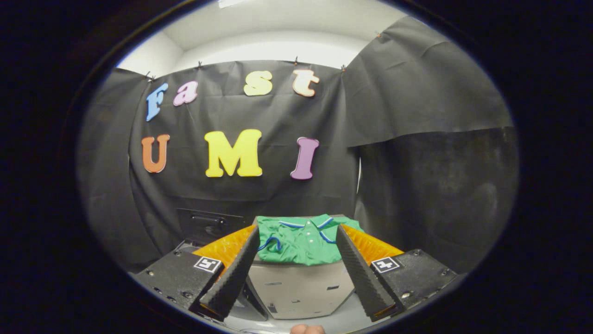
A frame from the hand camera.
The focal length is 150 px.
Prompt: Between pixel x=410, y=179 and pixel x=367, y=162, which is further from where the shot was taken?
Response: pixel x=367, y=162

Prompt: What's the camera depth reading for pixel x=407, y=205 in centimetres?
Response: 50 centimeters

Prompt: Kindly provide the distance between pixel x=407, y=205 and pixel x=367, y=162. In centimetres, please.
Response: 38 centimeters

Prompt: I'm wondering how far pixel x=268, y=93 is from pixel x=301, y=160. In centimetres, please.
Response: 53 centimeters

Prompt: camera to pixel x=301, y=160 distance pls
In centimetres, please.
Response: 90 centimeters

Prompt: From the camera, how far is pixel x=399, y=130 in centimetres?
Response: 48 centimeters

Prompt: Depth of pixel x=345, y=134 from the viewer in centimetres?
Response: 89 centimeters

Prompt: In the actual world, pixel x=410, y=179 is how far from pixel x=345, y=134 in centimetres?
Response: 52 centimeters

